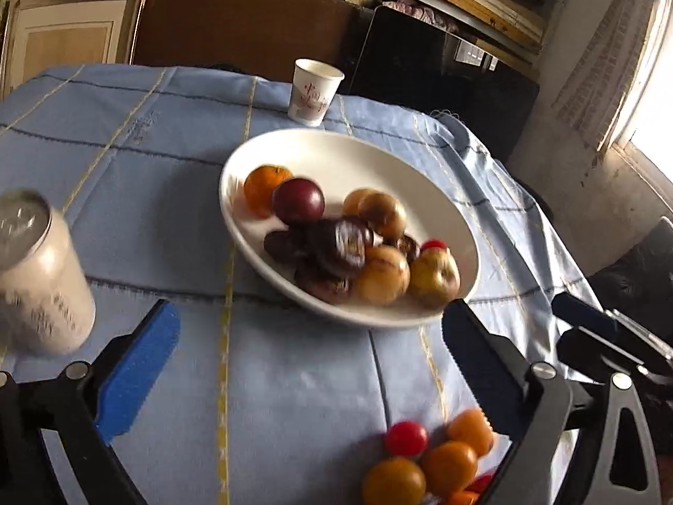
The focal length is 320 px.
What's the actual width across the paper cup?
roughly 2.3 inches
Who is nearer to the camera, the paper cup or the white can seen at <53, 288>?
That would be the white can.
